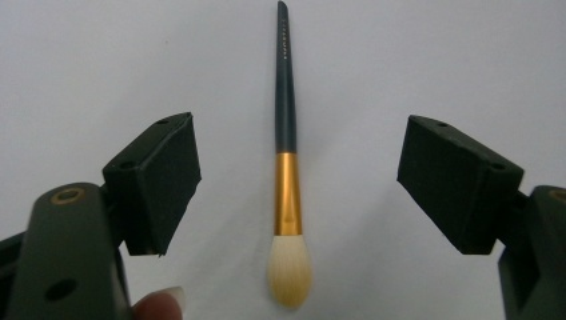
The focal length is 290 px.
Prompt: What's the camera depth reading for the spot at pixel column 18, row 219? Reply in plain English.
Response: Maybe 6.7 inches.

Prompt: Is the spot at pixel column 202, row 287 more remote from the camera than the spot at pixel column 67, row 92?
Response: No.

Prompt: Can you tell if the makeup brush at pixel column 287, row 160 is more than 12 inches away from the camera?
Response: No.

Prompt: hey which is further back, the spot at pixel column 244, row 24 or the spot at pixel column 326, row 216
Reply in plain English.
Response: The spot at pixel column 244, row 24 is farther.

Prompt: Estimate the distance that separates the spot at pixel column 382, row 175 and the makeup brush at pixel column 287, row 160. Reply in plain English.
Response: The distance is about 2.3 inches.

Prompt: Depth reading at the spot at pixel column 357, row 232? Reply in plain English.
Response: Close to 6.5 inches.

